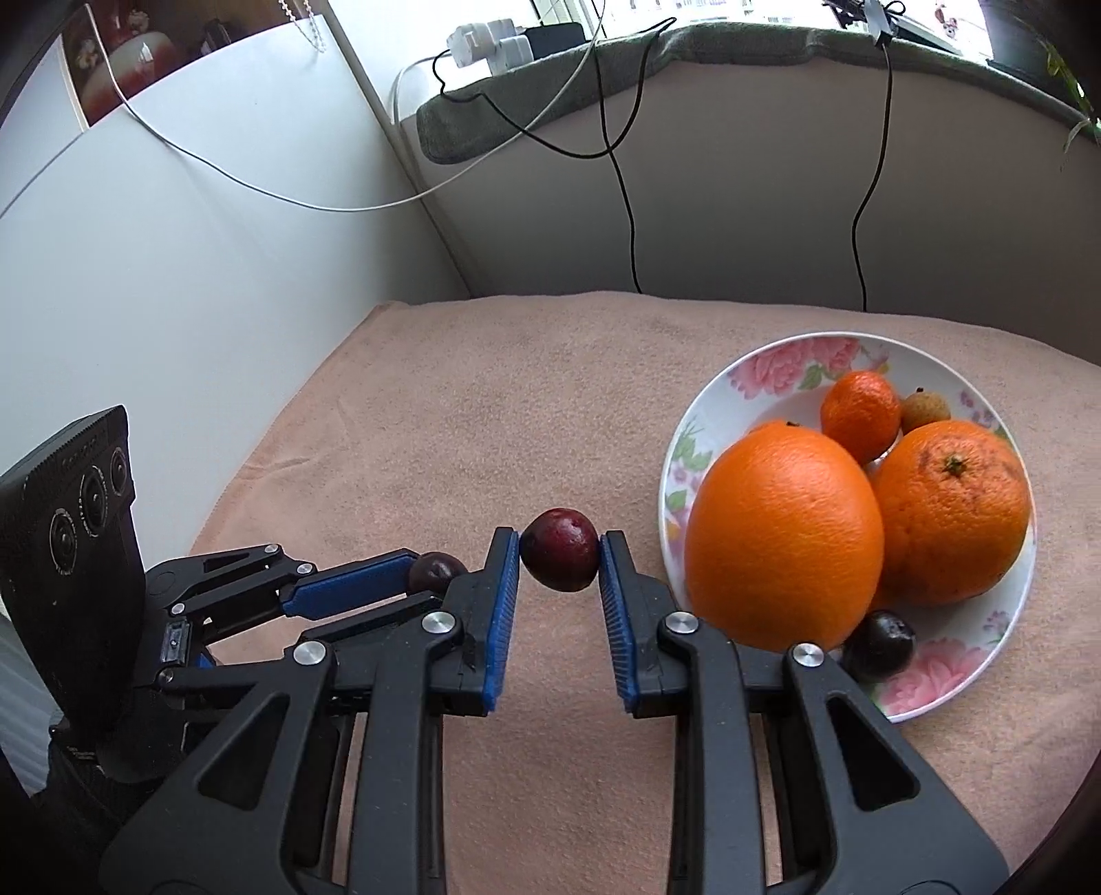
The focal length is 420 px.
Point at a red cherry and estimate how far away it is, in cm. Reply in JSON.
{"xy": [559, 558], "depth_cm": 11.2}
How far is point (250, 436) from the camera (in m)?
0.335
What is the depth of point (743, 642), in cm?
9.5
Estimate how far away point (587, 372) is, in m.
0.265
